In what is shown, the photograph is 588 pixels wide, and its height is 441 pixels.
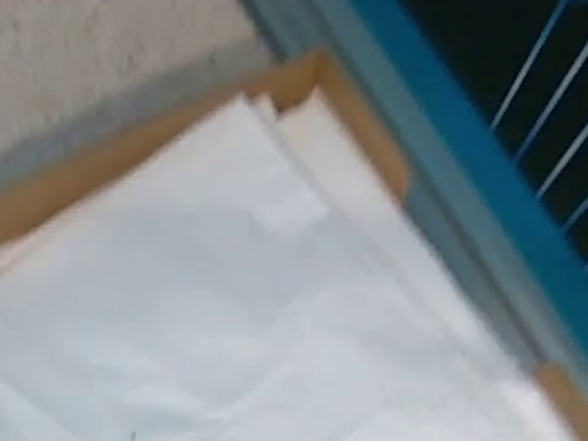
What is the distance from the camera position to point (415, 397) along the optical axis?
1.016 ft

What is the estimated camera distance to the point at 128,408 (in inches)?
11.87

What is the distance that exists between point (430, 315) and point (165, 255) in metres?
0.099

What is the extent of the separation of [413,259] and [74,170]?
13.0 centimetres

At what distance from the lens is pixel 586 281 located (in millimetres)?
384

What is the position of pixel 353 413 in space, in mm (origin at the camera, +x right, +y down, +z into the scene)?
(20, 67, 306)

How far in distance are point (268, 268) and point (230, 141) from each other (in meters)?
0.053

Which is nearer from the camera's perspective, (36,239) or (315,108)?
(36,239)

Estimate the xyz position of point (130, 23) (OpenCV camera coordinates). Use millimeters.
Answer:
(-78, -92, 418)

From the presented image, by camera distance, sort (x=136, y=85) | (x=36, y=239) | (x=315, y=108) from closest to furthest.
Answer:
1. (x=36, y=239)
2. (x=315, y=108)
3. (x=136, y=85)

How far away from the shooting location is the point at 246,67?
411 mm

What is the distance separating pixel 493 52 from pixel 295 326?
0.495 feet

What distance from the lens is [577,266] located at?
0.387 metres

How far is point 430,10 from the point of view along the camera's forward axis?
41.9 centimetres

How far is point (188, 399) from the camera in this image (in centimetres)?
30.4

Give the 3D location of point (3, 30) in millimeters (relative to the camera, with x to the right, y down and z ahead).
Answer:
(-138, -91, 413)

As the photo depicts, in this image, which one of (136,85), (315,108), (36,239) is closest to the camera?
(36,239)

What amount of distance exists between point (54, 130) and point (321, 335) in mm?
161

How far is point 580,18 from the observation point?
0.334 metres

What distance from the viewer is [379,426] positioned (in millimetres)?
304

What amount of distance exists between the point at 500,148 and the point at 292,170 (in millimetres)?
108

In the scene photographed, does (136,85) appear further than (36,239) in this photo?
Yes
